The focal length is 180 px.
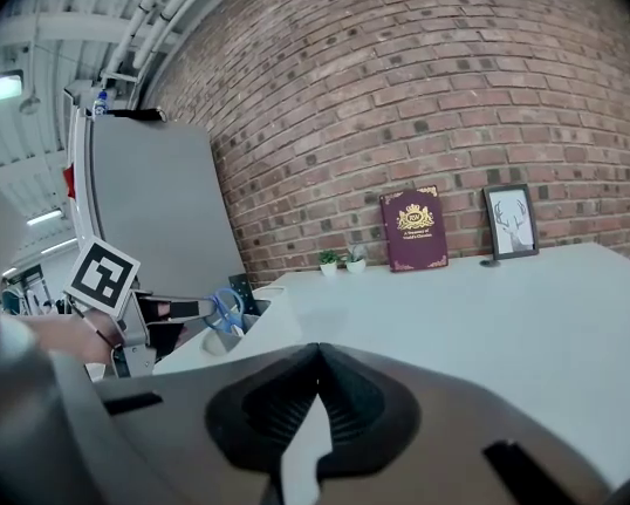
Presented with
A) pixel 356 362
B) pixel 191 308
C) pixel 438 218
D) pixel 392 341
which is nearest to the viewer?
pixel 356 362

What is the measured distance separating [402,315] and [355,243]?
0.341 metres

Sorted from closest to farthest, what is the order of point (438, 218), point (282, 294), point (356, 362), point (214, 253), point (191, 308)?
point (356, 362), point (191, 308), point (282, 294), point (438, 218), point (214, 253)

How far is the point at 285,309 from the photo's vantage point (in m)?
0.297

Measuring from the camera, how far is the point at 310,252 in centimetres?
70.0

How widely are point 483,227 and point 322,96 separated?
0.663 m

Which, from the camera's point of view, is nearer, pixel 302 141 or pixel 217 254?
pixel 302 141

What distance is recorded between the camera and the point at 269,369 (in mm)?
71

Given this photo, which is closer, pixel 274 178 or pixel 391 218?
pixel 391 218

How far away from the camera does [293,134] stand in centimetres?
57.9

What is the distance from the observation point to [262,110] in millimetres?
596

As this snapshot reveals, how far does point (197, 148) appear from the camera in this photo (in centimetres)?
62.3

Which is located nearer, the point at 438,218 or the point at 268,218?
the point at 438,218

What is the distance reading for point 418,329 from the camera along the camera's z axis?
25.5 cm

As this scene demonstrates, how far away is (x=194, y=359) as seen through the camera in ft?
1.048

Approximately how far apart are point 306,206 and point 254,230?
29.7cm

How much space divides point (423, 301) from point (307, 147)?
59.1cm

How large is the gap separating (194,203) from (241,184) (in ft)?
0.745

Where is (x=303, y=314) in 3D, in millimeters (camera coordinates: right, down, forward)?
(-27, 149, 409)

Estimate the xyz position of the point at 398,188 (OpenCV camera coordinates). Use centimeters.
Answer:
(25.3, -19.7, 49.1)

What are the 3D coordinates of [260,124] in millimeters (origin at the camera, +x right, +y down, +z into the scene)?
(-224, -521, 621)

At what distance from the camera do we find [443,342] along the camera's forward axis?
21.0 centimetres

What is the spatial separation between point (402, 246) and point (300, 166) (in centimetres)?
44.3
